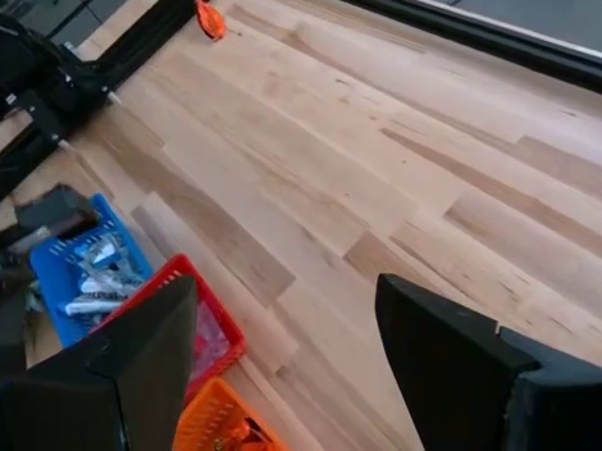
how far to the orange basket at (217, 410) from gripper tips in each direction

0.042 meters to the left, 0.223 meters down, 0.181 meters forward.

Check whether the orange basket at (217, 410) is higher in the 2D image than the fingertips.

No.

